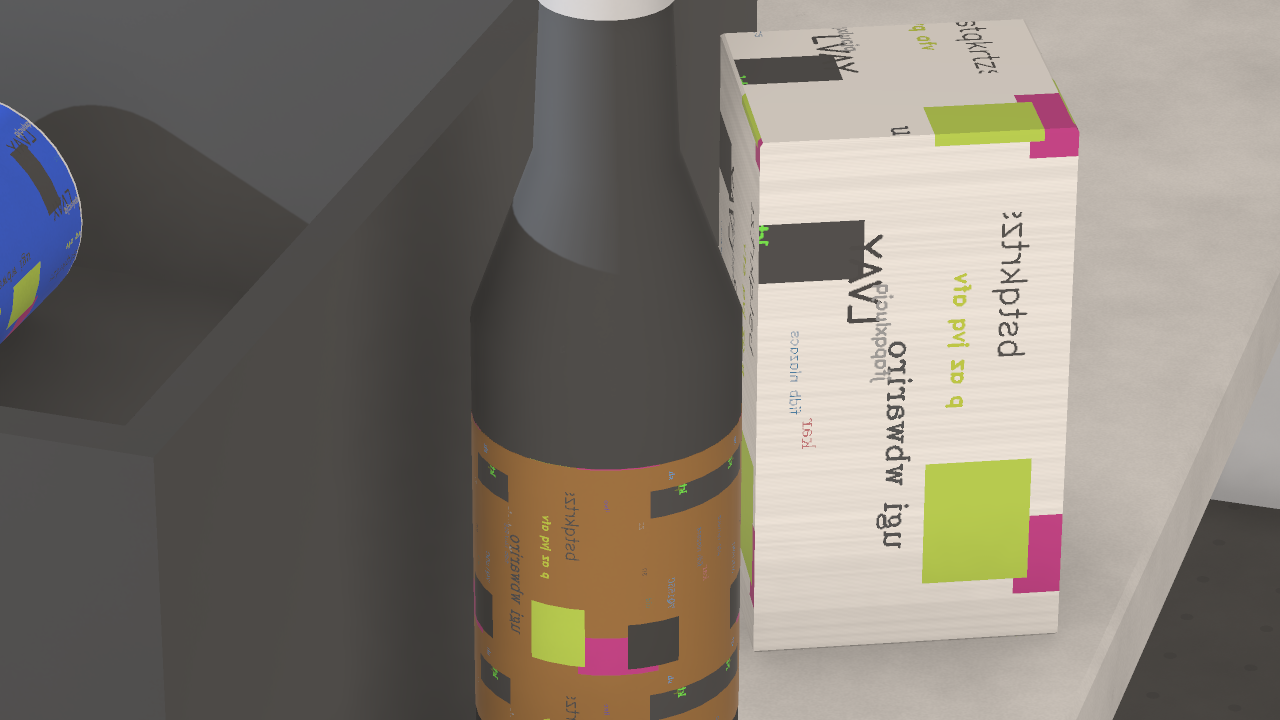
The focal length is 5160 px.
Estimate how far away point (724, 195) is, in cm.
128.3
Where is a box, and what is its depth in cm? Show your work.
Position in the image: (899, 329)
Edge pixels: (891, 25), (920, 641)
Size in pixels = √((920 − 891)² + (641 − 25)²) = 617 px
True size ≈ 15.3 cm
Distance from the camera = focal length × true size / size in pixels = 5160 × 15.3 / 617 = 128.0 cm
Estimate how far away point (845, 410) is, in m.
1.25
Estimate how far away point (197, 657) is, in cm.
104.3
